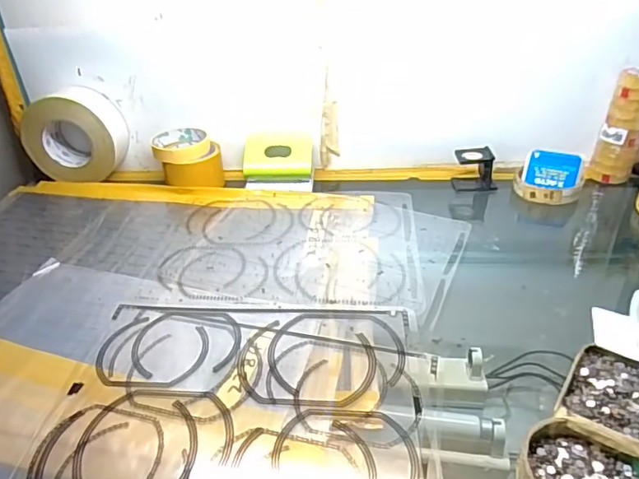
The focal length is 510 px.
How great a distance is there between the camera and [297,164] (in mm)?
733

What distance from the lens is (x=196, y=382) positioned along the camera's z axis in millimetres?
427

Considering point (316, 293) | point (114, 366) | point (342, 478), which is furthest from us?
point (316, 293)

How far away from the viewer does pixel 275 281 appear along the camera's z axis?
0.545 m

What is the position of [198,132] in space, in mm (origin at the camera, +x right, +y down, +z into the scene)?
(-186, -163, 765)

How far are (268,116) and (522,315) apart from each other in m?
0.480

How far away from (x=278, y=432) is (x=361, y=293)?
185mm

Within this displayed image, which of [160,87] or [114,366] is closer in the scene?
[114,366]

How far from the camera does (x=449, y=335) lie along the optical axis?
2.410 ft

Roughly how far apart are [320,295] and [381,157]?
0.346 m

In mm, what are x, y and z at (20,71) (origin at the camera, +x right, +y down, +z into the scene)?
(-448, -253, 730)

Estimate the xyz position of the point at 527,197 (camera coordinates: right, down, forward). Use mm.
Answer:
(276, -57, 702)

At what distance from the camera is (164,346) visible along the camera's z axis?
0.465 meters

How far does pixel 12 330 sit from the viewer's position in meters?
0.484

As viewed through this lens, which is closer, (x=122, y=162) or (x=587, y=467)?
(x=587, y=467)

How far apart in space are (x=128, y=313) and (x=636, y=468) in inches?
17.35

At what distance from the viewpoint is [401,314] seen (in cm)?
49.6

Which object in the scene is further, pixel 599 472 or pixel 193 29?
pixel 193 29

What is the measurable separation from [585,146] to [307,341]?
1.717 ft

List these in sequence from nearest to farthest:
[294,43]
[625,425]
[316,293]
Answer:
[625,425] → [316,293] → [294,43]

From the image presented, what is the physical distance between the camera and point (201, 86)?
2.481 feet

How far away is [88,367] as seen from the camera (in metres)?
0.446

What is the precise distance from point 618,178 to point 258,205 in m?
0.503
